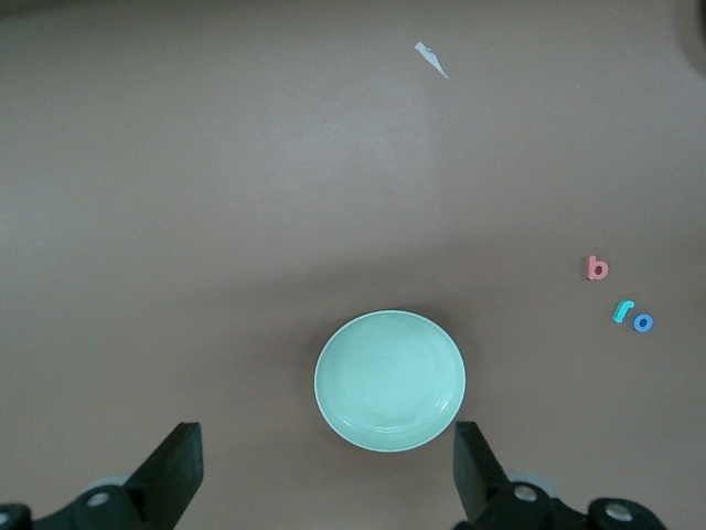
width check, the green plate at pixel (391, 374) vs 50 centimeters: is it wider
No
